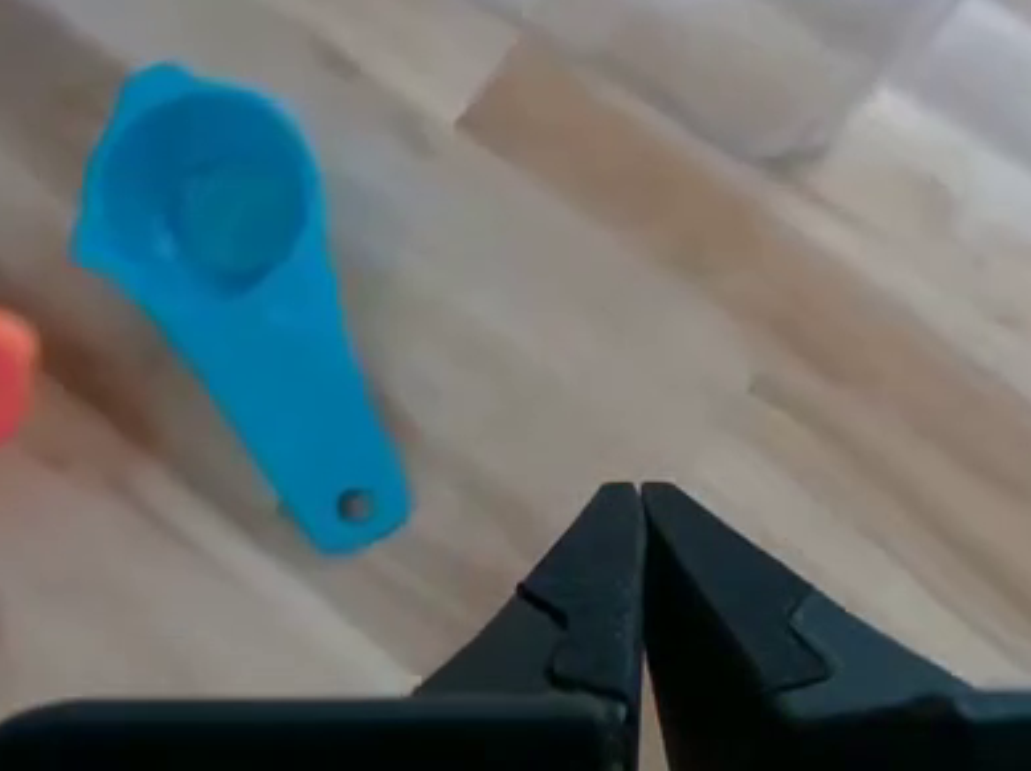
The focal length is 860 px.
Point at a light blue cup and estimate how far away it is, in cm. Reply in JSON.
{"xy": [197, 234], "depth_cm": 24.7}
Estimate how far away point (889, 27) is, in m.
0.268
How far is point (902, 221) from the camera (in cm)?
25.5
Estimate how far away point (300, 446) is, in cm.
22.8
